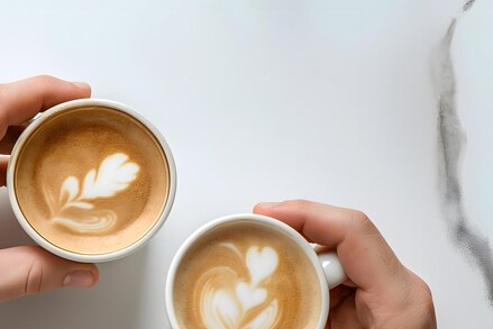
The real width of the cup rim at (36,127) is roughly 0.088 m.
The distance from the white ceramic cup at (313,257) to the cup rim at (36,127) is 0.162 m.
